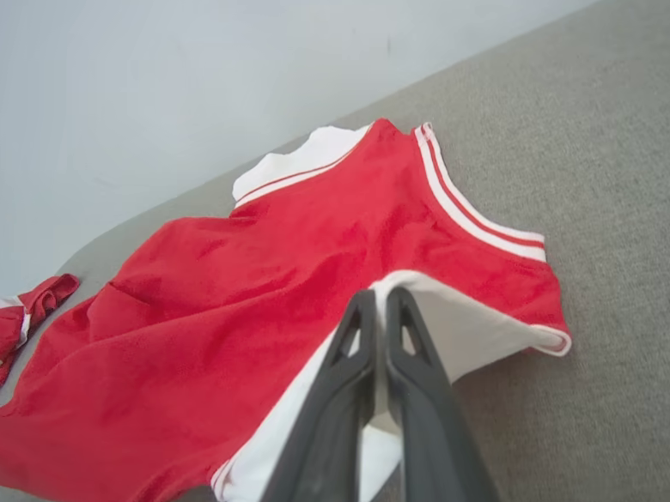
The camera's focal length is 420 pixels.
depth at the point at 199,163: 72.1 centimeters.
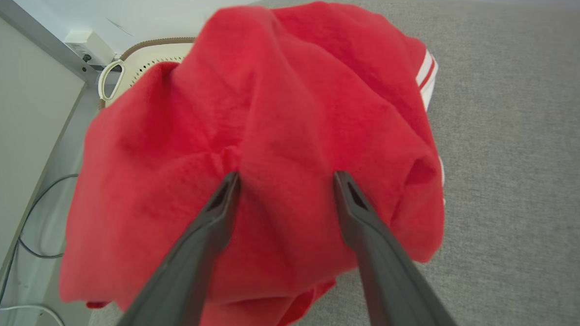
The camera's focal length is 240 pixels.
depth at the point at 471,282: 13.6 centimeters.
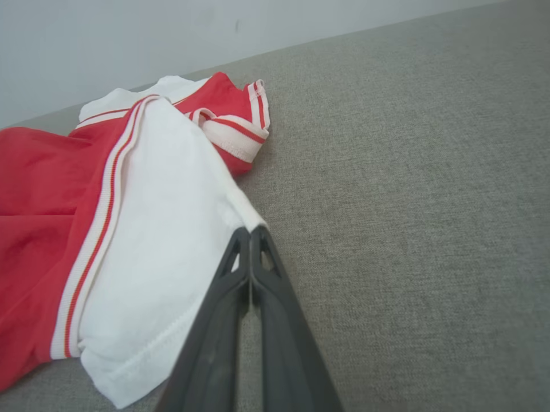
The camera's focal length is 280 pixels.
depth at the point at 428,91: 20.5 centimeters.
